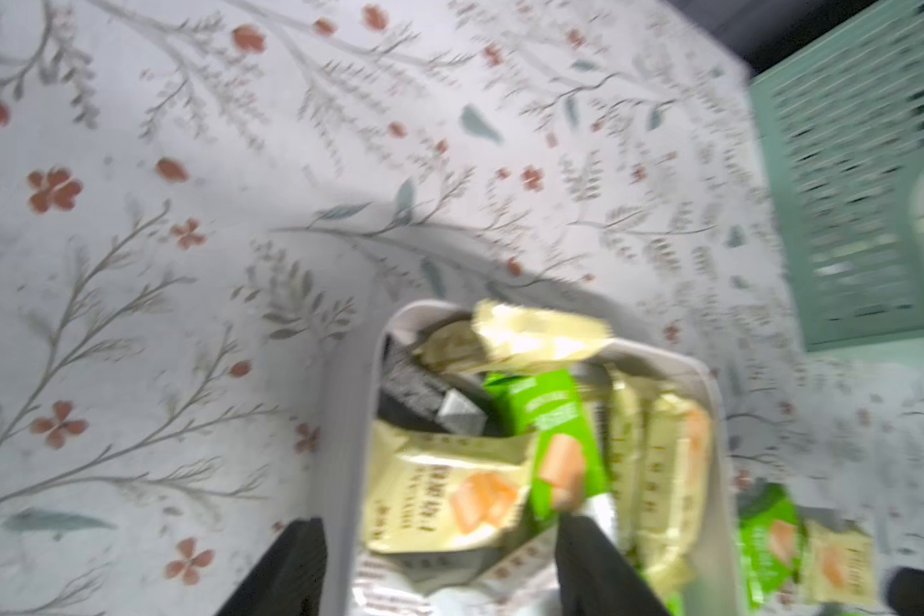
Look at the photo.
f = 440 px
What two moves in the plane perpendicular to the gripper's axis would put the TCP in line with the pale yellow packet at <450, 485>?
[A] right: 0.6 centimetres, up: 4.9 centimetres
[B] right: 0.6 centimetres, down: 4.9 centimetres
B
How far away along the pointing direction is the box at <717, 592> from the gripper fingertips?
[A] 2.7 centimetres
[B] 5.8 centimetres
B
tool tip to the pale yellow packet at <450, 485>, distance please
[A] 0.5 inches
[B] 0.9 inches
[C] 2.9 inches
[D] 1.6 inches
C
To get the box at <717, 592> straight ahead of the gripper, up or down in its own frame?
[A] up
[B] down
B
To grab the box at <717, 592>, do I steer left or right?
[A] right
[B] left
A
